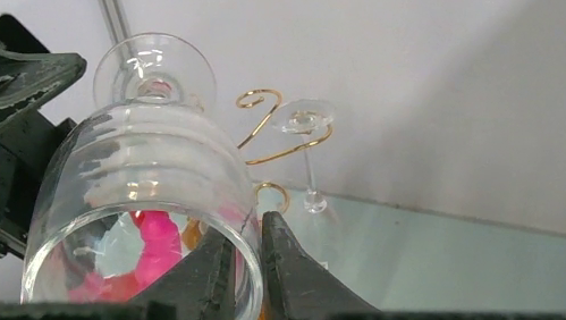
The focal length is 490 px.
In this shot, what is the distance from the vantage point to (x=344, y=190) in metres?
0.970

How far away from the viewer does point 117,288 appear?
0.150 meters

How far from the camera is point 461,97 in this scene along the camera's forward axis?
77.0 cm

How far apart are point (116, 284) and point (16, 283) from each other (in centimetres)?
84.8

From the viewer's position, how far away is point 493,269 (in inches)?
29.70

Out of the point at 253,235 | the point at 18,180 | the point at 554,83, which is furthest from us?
the point at 554,83

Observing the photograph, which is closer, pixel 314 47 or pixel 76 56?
pixel 76 56

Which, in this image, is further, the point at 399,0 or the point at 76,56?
the point at 399,0

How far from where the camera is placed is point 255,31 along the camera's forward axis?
861mm

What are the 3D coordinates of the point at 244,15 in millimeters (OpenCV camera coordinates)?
(-69, -252, 852)

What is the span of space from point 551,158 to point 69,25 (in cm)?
85.4

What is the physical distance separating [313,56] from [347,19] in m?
0.090

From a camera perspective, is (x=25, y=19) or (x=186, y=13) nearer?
(x=25, y=19)

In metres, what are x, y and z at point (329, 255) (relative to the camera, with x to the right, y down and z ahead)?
(0.075, 0.160, 0.821)

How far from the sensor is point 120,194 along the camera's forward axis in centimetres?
12.7

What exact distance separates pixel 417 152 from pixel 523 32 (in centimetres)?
25.4

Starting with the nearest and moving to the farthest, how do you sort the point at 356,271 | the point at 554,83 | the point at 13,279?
1. the point at 554,83
2. the point at 356,271
3. the point at 13,279

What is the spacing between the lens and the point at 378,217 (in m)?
0.890

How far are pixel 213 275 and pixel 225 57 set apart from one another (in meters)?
0.862

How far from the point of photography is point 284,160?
990 mm

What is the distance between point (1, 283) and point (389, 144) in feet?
2.389

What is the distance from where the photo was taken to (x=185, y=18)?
911mm

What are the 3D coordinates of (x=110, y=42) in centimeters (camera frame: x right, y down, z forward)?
(-35.7, -24.2, 98.5)
